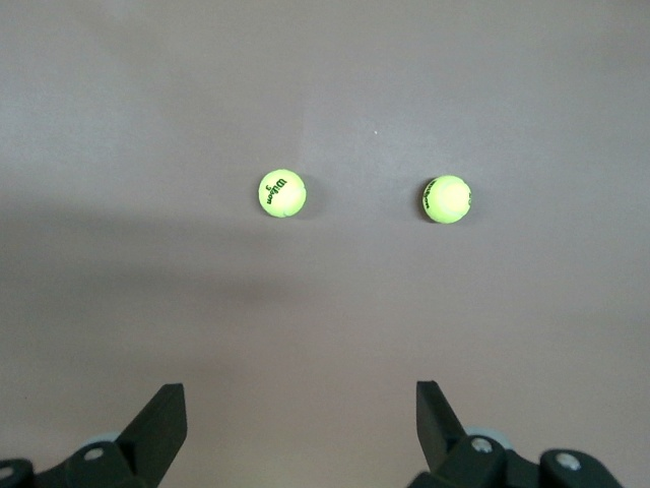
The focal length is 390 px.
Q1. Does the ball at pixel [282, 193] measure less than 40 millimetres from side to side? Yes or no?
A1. No.

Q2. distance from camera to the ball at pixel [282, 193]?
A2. Approx. 541 millimetres.

